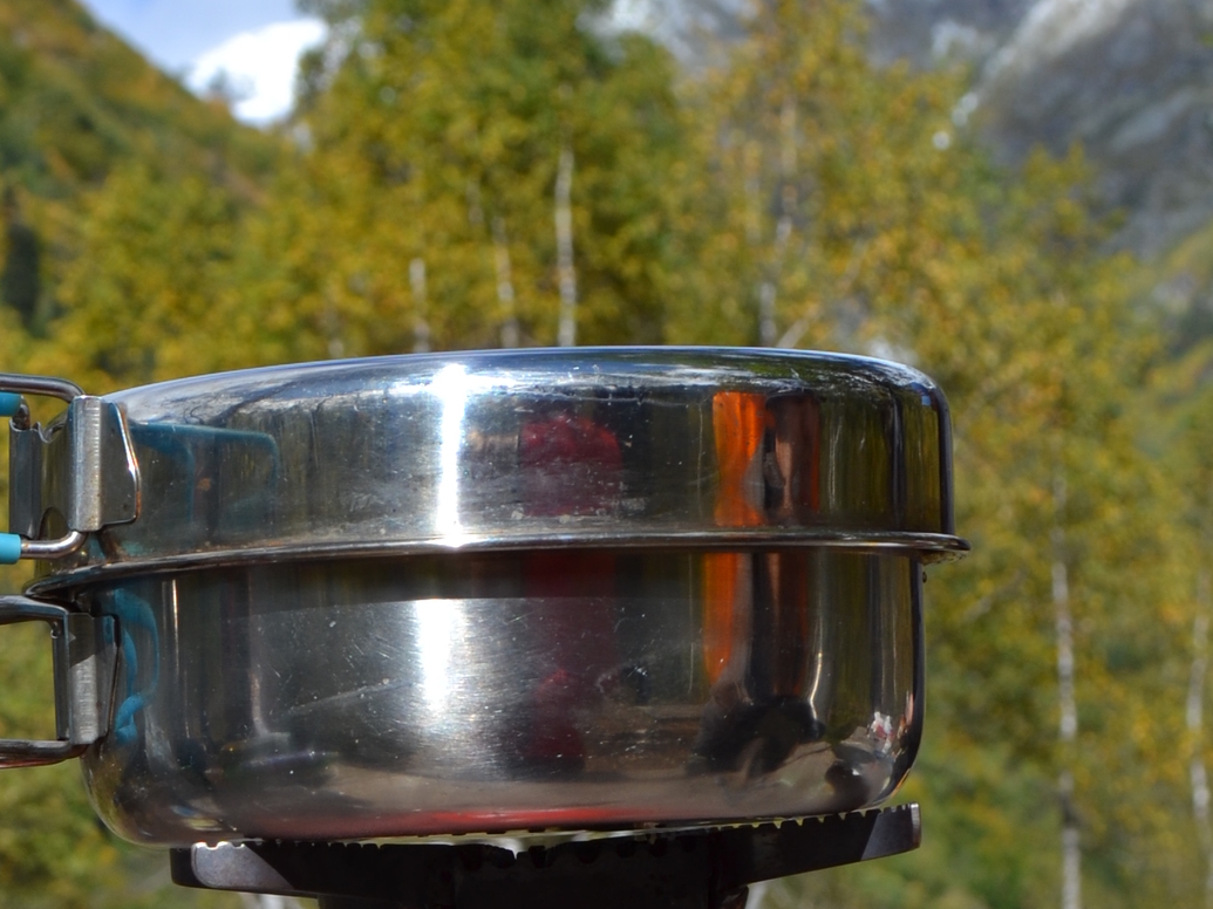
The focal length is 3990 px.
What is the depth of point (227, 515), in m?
0.654
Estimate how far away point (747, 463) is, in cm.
64.3
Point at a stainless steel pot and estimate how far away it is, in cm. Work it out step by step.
Pixel: (489, 594)
Edges: (50, 601), (949, 551)
Apparent span = √((949 - 50)² + (601 - 551)²) = 900 px
Real span ≈ 14.6 cm
Distance from the camera = focal length × real span / apparent span = 3990 × 14.6 / 900 = 64.7 cm
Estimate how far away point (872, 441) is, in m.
0.662
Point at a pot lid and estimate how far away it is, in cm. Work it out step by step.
Pixel: (504, 453)
Edges: (28, 469), (949, 439)
Apparent span = √((949 - 28)² + (469 - 439)²) = 921 px
Real span ≈ 14.9 cm
Distance from the camera = focal length × real span / apparent span = 3990 × 14.9 / 921 = 64.6 cm
